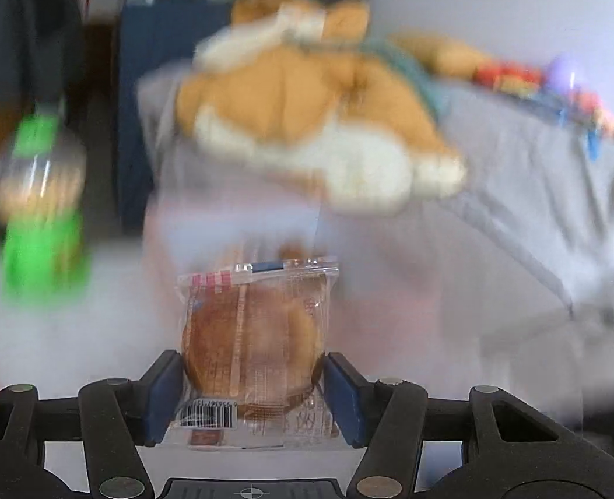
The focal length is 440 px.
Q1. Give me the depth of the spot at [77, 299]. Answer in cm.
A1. ~35.0 cm

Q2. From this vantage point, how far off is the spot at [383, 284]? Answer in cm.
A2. ~40.1 cm

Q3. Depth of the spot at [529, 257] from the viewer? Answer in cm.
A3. ~80.1 cm

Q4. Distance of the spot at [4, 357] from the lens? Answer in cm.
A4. ~26.5 cm

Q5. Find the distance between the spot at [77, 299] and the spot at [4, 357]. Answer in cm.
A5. ~9.6 cm

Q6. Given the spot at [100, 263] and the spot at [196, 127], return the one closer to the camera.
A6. the spot at [100, 263]

